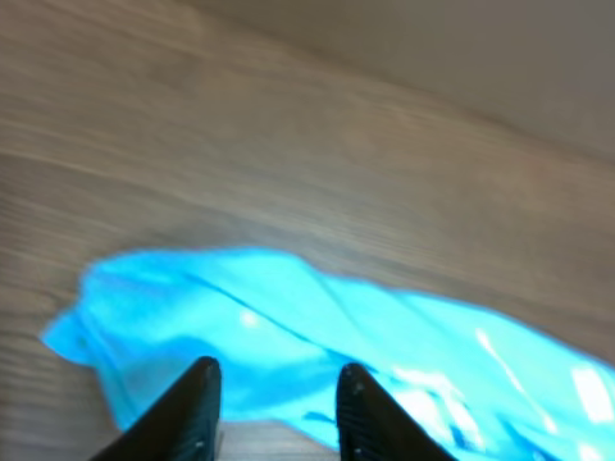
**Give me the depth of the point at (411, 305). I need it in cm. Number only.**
32.2

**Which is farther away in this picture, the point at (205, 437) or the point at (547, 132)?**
point at (547, 132)

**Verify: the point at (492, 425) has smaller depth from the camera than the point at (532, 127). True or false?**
True.

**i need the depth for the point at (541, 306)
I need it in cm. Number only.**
36.1

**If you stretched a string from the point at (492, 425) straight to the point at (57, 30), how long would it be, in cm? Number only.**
43.9

